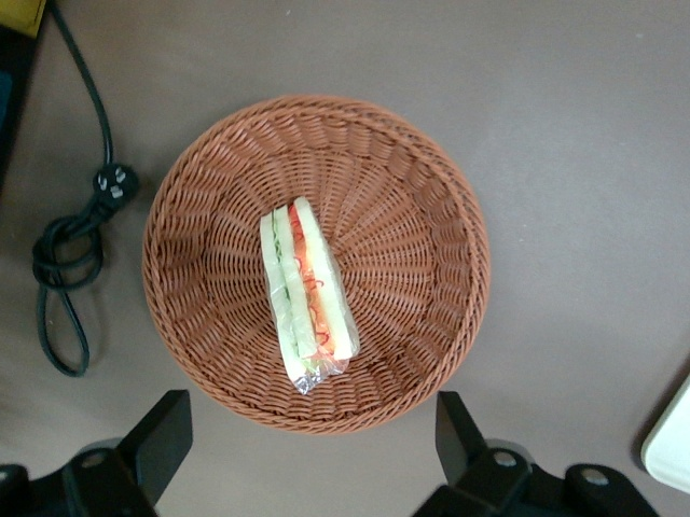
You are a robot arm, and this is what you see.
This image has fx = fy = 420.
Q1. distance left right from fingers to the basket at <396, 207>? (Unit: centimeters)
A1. 5.6 centimeters right or so.

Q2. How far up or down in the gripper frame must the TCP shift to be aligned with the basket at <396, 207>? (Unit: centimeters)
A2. Move the gripper 6.7 centimeters up.

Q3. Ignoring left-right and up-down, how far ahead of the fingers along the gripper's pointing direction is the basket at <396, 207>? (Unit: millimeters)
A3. About 224 millimeters along the axis.

